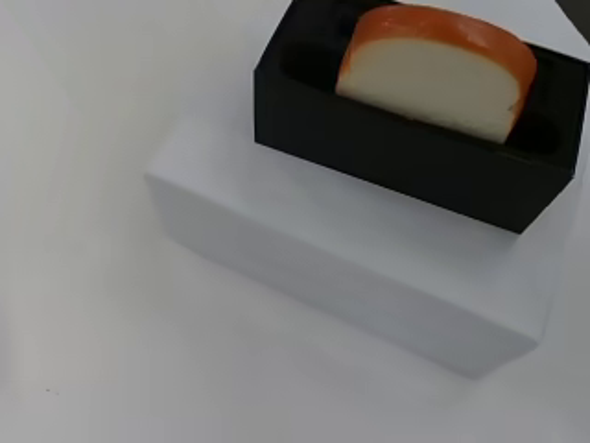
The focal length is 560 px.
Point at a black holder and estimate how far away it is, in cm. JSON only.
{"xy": [500, 185], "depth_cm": 34.1}
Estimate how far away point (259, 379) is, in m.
0.431
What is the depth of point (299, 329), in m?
0.451
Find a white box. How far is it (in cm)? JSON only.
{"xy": [448, 285], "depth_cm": 36.5}
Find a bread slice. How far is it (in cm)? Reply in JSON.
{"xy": [437, 67], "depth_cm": 29.7}
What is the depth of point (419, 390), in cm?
43.7
